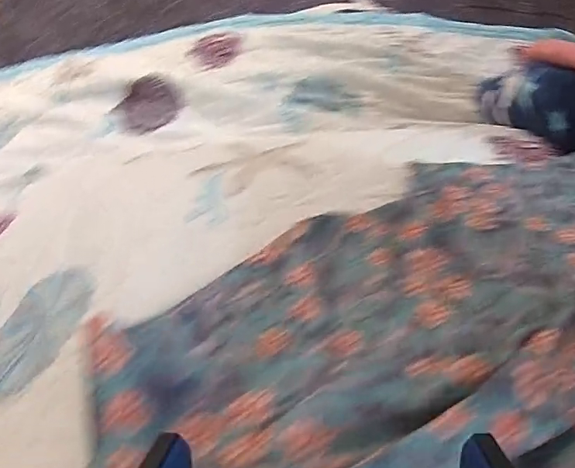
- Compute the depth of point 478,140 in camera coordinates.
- around 17 inches
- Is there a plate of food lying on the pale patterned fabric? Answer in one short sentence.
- No, there is no plate of food on the pale fabric.
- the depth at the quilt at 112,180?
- around 17 inches
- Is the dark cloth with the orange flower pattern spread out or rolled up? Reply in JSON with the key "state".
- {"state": "spread out"}
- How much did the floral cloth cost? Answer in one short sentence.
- The photo can't show what the floral cloth cost.
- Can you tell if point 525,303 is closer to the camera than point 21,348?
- yes
